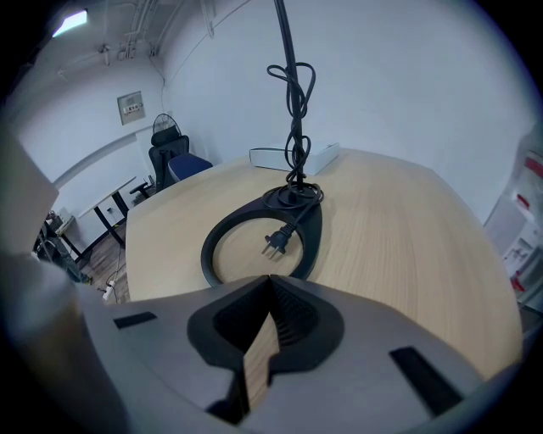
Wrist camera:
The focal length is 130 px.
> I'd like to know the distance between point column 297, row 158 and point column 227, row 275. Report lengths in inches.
Around 7.5 inches, point to point.
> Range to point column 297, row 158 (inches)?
Roughly 7.5 inches.
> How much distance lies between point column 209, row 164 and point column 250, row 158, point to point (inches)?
About 31.3 inches, straight-line.
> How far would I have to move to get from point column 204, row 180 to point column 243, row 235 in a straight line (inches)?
They're about 13.4 inches apart.
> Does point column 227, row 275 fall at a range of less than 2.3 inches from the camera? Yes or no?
No
